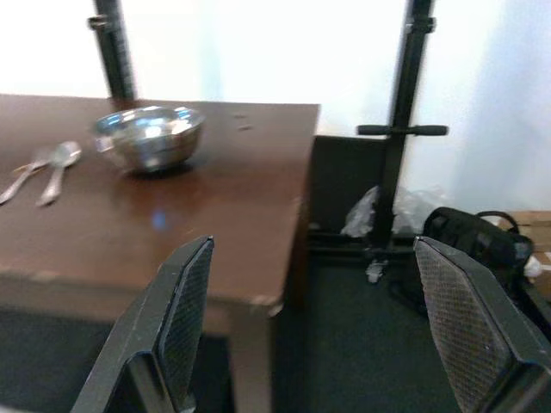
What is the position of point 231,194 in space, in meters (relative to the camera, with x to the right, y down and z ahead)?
(-0.055, -0.009, 0.439)

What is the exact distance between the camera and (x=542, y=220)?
107.0cm

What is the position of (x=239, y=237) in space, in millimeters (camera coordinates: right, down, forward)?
(-36, 37, 359)

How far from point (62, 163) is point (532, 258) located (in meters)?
1.215

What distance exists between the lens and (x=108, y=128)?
499mm

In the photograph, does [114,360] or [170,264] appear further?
[170,264]

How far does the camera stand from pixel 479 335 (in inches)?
2.94

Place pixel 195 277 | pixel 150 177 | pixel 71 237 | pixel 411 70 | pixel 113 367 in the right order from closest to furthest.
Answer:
1. pixel 113 367
2. pixel 195 277
3. pixel 71 237
4. pixel 150 177
5. pixel 411 70

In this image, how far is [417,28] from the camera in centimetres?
84.2

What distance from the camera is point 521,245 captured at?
3.064 feet

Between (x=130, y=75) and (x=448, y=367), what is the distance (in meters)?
1.129

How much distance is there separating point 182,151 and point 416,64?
68.1 cm

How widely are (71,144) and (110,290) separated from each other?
386mm

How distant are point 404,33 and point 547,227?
0.741 meters

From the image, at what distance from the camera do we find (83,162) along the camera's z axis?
1.735ft

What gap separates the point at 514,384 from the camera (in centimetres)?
6.6

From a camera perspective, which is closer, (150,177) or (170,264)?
(170,264)

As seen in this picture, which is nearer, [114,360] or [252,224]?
[114,360]

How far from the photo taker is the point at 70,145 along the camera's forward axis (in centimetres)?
57.6

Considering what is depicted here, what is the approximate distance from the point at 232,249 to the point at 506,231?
94.2 centimetres

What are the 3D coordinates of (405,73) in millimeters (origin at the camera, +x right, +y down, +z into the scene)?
(335, -330, 897)

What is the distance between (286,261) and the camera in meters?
0.326

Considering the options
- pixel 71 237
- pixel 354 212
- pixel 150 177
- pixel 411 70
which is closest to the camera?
pixel 71 237
